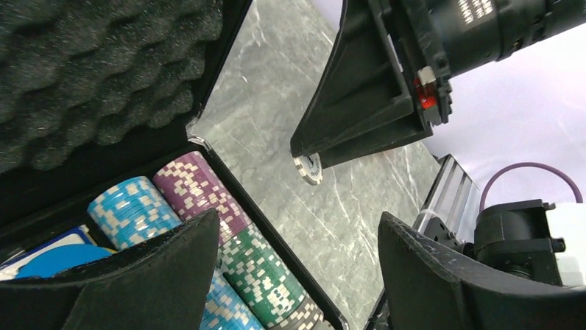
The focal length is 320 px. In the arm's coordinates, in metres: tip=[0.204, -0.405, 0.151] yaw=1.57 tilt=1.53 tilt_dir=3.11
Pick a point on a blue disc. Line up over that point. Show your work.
Blue disc: pixel (70, 255)
Where the gripper would land: (196, 286)
Gap right in the image ≈ -0.081 m
Gap up in the image ≈ -0.010 m, ignoring height (the point only appears above the landing spot because of the viewpoint)
Image right, in the arm's axes = (cos(yaw), sin(yaw)) = (cos(1.57), sin(1.57)) = (0.001, 1.000)
Image up, in the arm's axes = (-sin(yaw), cos(yaw)) = (-1.000, 0.001)
Move = gap right × image right + gap up × image up = -0.081 × (0.001, 1.000) + (-0.010) × (-1.000, 0.001) = (0.010, -0.081) m
New position = tip + move = (0.204, -0.405) + (0.010, -0.081) = (0.214, -0.486) m
Distance to move = √(0.010² + (-0.081)²) = 0.082 m
Already lined up (within 0.02 m)? 0.082 ≥ 0.02, so no
